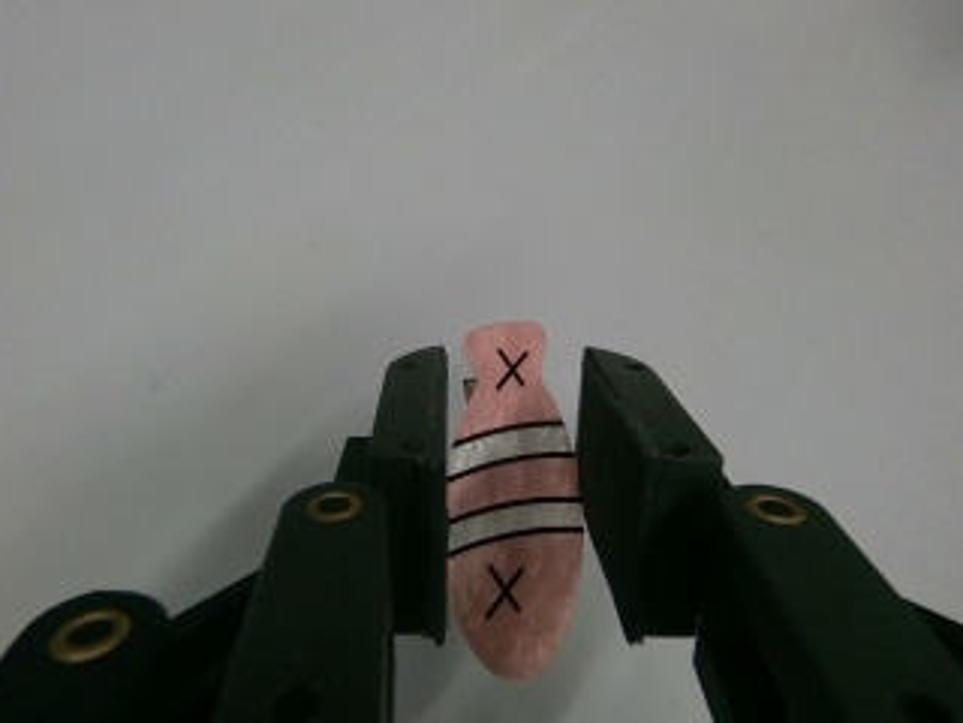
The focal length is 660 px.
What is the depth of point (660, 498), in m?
0.07
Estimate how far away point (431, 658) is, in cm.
12.1
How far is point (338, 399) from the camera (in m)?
0.15
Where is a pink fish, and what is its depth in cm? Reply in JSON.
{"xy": [516, 528], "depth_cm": 9.1}
